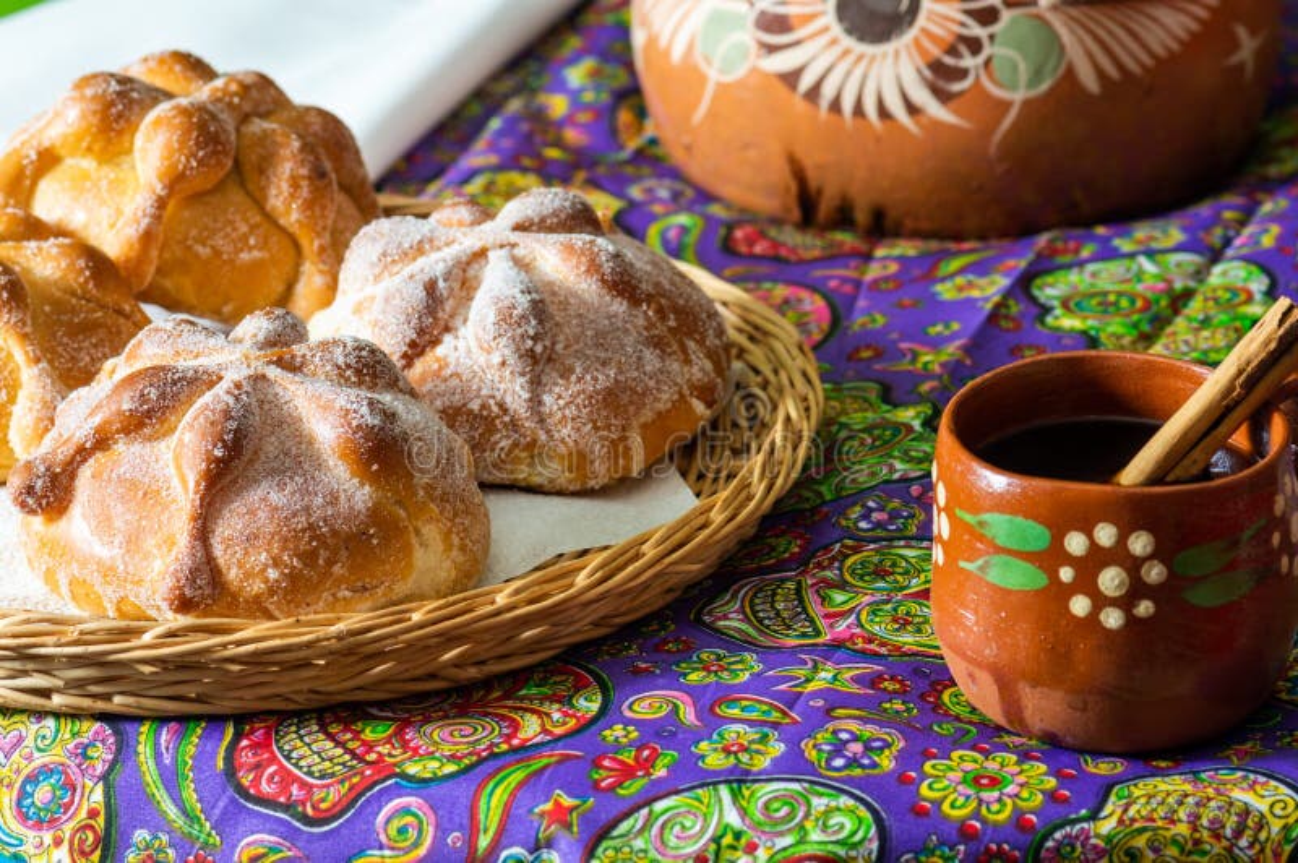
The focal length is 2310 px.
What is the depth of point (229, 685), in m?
0.579
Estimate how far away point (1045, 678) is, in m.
0.539
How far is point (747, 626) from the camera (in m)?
0.623
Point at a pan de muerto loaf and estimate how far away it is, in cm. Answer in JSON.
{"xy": [250, 479], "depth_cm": 58.7}
